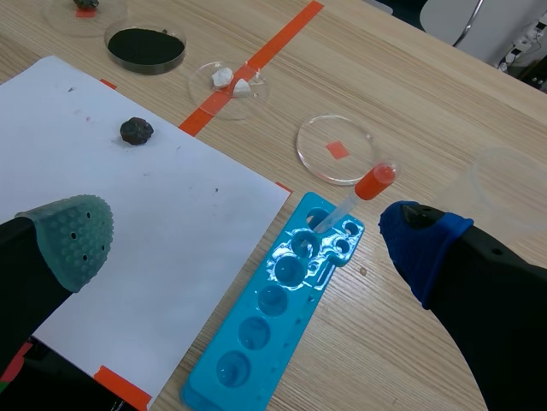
Which object, pixel x=53, y=244 or pixel x=517, y=193, has more distance to the camera?

pixel x=517, y=193

Is pixel x=449, y=360 out past 20 centimetres from the camera? Return a boolean.

true

What distance is pixel x=297, y=12 from the camera at? A rough figure will do. Say it as you would aloud.

forty-eight centimetres

From pixel x=517, y=193, how far is pixel x=142, y=192? A rough figure will do. Say it as you would aloud.

thirty-four centimetres

Camera-to-pixel x=102, y=312 range? A rough figure will do. Say it as you would aloud.

twenty-five centimetres

How far back from the lens is pixel x=142, y=192? A rough figure will do. Say it as you would aloud.

thirty centimetres

What distance is pixel x=190, y=95 from the camera at? A rough figure will do. Say it as you would aloud.

thirty-seven centimetres

Find the distance between pixel x=53, y=244 and pixel x=102, y=312. A rough figure will do. Say it as you would aloud.

nineteen centimetres

